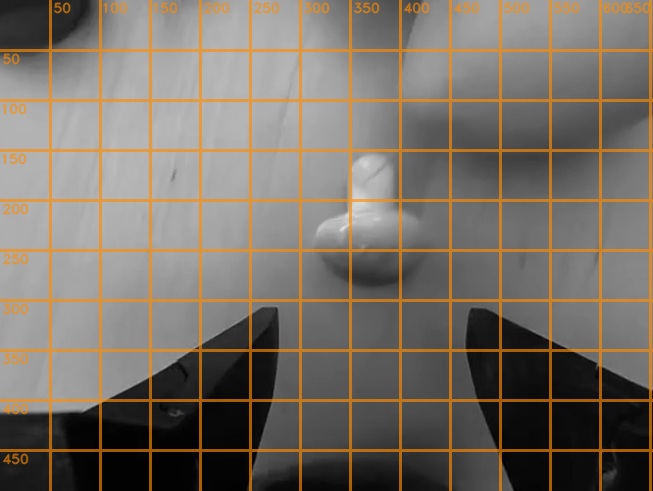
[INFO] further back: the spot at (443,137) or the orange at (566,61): spot at (443,137)
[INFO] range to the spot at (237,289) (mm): 126
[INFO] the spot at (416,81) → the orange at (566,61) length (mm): 32
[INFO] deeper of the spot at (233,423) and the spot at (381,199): spot at (381,199)
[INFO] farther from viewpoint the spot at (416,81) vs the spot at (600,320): spot at (600,320)
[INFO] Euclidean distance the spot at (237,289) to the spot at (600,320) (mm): 112
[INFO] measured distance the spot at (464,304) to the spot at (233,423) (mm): 92
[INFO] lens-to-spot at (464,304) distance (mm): 132
